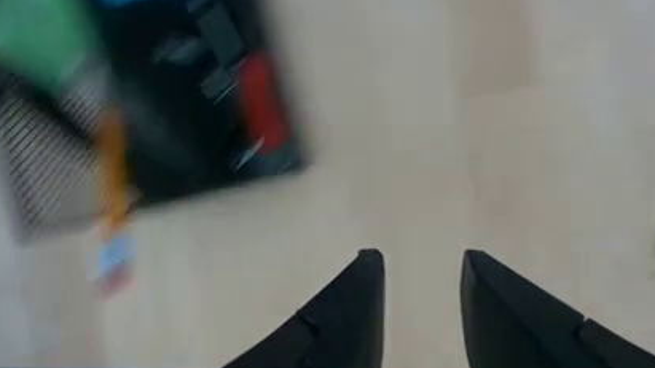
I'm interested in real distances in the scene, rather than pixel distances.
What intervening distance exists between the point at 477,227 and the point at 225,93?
0.16m

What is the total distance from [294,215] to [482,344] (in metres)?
0.23

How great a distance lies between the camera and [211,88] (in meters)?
0.30

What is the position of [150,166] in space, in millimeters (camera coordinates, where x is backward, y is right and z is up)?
(-312, -103, 10)

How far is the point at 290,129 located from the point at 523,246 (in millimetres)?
148

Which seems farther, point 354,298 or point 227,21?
point 227,21

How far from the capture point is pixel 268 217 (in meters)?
0.31

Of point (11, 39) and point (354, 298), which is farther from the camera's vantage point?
point (11, 39)

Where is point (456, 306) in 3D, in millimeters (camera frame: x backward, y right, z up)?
(-293, 75, -71)

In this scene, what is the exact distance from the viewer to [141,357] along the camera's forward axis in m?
0.33

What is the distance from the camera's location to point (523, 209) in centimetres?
28.4

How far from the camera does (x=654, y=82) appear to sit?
0.883ft

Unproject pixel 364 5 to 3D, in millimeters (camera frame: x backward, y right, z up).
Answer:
(-295, 21, 102)

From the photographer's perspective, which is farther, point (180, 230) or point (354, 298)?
point (180, 230)

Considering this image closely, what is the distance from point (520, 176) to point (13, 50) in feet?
1.02

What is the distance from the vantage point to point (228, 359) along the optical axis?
31.8 cm

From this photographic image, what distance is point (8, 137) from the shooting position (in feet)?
1.10

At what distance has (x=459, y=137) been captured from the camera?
0.948 feet

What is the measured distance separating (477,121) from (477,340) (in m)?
0.21

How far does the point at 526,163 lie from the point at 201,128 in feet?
0.61

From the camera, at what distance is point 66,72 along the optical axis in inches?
12.64
